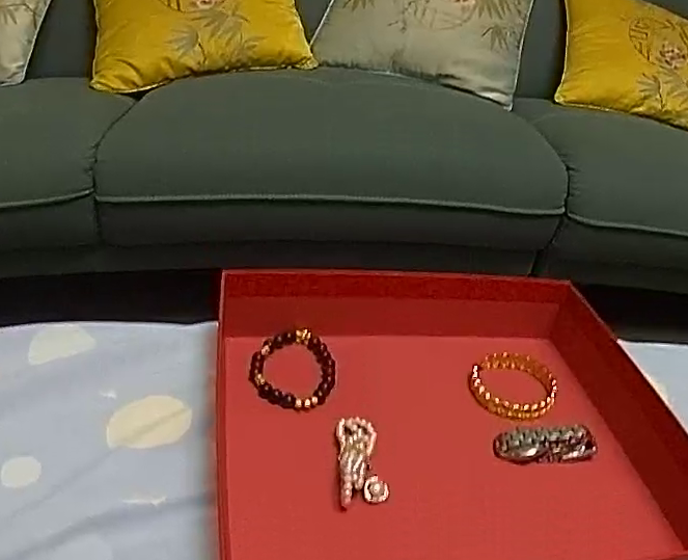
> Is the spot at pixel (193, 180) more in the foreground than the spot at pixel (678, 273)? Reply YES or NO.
YES.
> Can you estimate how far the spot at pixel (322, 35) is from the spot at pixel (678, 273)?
It comes to 32.5 inches.
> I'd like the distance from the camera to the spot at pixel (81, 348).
The spot at pixel (81, 348) sits about 15.6 inches away.
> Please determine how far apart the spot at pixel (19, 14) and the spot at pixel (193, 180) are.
Somewhere around 25.4 inches.
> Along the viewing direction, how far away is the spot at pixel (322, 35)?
Somewhere near 49.3 inches.
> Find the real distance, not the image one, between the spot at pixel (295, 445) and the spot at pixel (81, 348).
It's about 6.5 inches.
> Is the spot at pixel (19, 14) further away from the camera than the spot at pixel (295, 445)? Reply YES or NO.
YES.
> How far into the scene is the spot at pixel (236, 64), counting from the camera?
About 45.0 inches.
